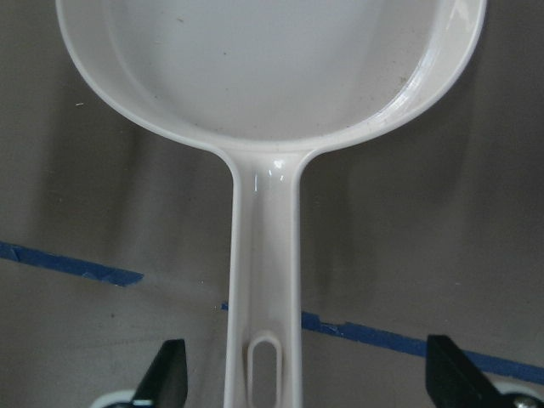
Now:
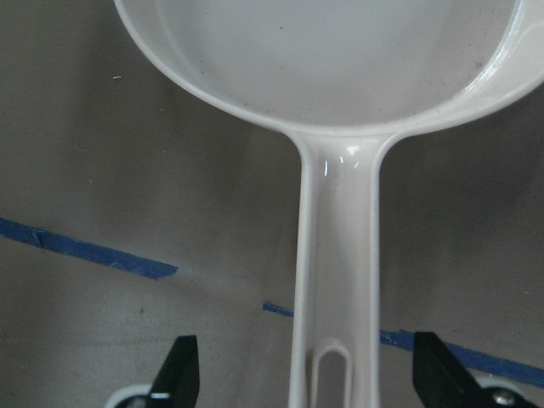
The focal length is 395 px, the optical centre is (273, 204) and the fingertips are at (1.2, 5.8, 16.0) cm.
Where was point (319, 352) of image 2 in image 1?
[253, 343]
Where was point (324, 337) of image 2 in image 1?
[258, 330]
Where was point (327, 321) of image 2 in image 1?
[261, 316]
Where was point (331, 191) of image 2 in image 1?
[263, 202]
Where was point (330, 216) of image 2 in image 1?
[263, 224]
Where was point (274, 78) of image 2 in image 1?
[220, 99]
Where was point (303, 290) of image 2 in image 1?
[237, 290]
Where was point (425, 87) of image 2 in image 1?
[356, 102]
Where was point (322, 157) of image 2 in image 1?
[254, 171]
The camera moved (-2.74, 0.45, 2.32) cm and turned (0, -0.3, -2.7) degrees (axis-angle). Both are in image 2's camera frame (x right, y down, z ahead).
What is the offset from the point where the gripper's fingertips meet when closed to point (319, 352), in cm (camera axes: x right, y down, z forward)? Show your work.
In image 1: (253, 343)
Lens distortion: small
Without the rotation = (253, 343) rotated by (0, 0.3, 2.7) degrees = (249, 342)
Parallax in x = 249 - 319 = -70 px
Pixels from centre = 249 - 273 = -24 px
Depth = (focal length * move right - pixels from centre * move ahead) / parallax = (395 * (-2.74) - (-24) * 2.32) / (-70) = (-1082.3 - (-55.68)) / (-70) = -1026.62 / (-70) = 14.7 cm
Right of the camera = (x - centre x) * depth / focal length = (319 - 273) * 14.7 / 395 = 1.7 cm
Down from the camera = (y - centre y) * depth / focal length = (352 - 204) * 14.7 / 395 = 5.5 cm
Offset = (right, down, depth) - fingertips = (1.7, 5.5, 14.7) - (1.2, 5.8, 16.0) = (0.5, -0.3, -1.3) cm
Between the fingers? yes
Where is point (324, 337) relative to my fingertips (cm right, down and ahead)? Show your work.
In image 1: (258, 330)
Lens distortion: small
Without the rotation = (258, 330) rotated by (0, 0.3, 2.7) degrees = (254, 329)
Parallax in x = 254 - 324 = -70 px
Pixels from centre = 254 - 273 = -19 px
Depth = (focal length * move right - pixels from centre * move ahead) / parallax = (395 * (-2.74) - (-19) * 2.32) / (-70) = (-1082.3 - (-44.08)) / (-70) = -1038.22 / (-70) = 14.8 cm
Right of the camera = (x - centre x) * depth / focal length = (324 - 273) * 14.8 / 395 = 1.9 cm
Down from the camera = (y - centre y) * depth / focal length = (337 - 204) * 14.8 / 395 = 5.0 cm
Offset = (right, down, depth) - fingertips = (1.9, 5.0, 14.8) - (1.2, 5.8, 16.0) = (0.7, -0.8, -1.2) cm
Between the fingers? yes
